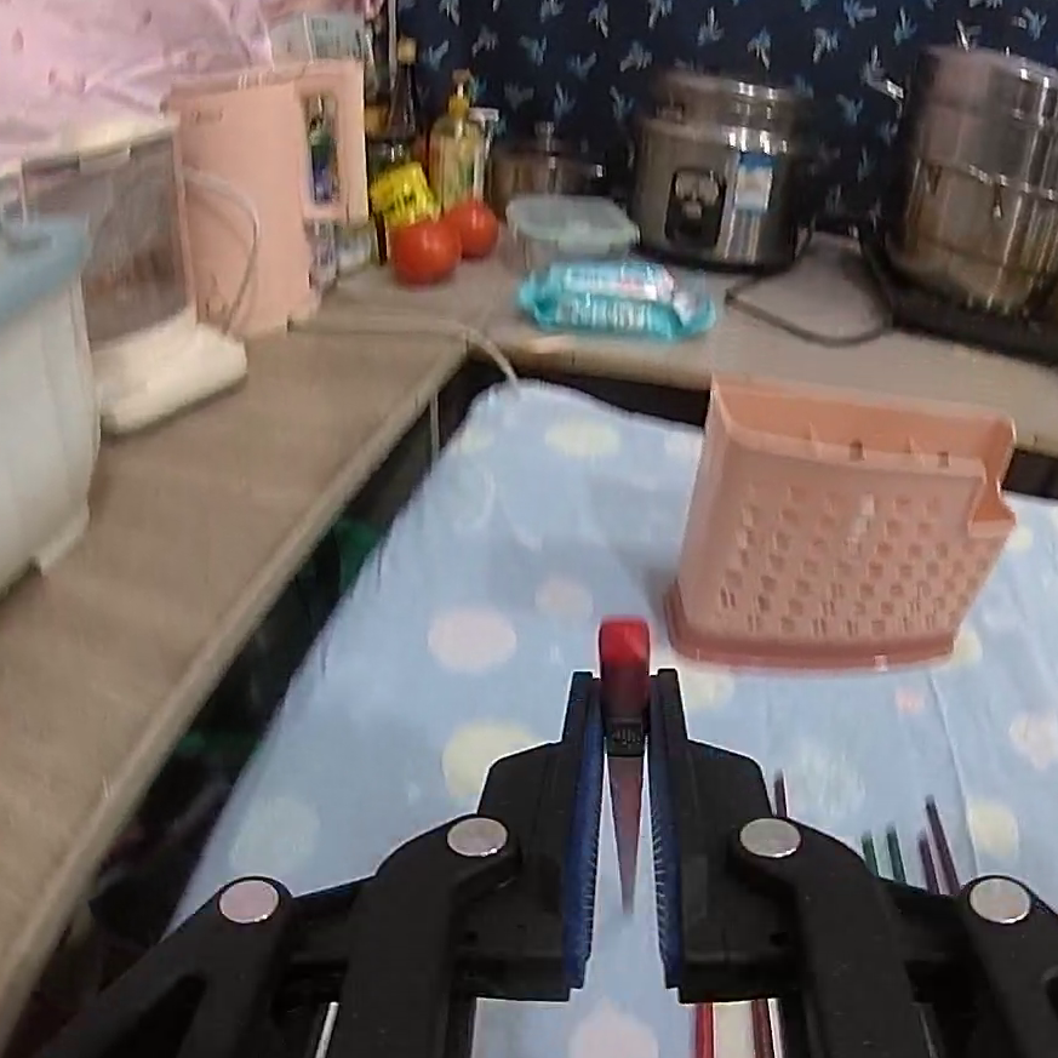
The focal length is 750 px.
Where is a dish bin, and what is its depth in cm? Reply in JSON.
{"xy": [847, 529], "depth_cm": 36.1}
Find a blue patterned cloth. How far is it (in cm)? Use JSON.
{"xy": [564, 15], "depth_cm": 102.9}
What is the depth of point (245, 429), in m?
0.49
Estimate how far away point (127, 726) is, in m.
0.27
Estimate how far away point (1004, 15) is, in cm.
89.3
